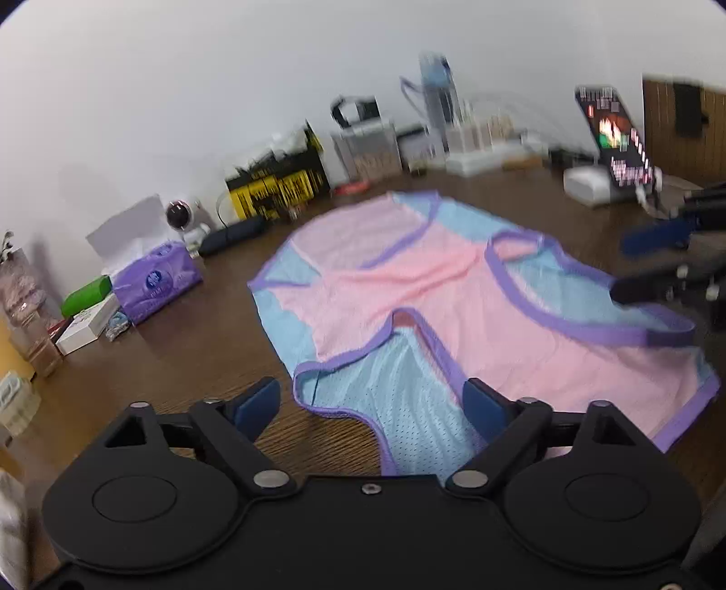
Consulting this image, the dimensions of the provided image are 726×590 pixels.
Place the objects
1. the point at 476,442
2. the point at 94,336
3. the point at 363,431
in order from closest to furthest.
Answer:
the point at 476,442 < the point at 363,431 < the point at 94,336

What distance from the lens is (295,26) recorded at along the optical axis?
1.757 ft

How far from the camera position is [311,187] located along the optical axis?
647 mm

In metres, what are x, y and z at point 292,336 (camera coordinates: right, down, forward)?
(-0.067, 0.033, 0.284)

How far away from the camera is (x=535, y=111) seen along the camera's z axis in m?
0.778

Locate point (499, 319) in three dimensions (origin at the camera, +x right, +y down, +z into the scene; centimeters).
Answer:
(9.2, 1.6, 23.0)

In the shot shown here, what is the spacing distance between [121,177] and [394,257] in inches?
25.43

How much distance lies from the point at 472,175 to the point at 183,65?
627 millimetres

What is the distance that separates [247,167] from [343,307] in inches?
18.55

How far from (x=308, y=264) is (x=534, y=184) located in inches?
13.51

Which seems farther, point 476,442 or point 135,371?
point 135,371

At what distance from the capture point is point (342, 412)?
19.7 cm

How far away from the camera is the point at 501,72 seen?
0.703 m

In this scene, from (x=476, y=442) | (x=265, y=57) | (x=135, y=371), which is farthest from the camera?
(x=265, y=57)

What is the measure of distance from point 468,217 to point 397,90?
1.567 ft

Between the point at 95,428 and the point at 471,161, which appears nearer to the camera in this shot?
the point at 95,428

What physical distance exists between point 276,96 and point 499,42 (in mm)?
597

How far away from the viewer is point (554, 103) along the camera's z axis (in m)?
0.780

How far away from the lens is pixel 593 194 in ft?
1.082

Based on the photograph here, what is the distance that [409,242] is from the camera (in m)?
0.369

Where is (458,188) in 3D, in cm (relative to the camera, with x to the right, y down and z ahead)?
(13.6, -17.1, 50.3)

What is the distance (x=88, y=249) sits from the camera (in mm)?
588

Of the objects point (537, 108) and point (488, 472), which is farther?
point (537, 108)
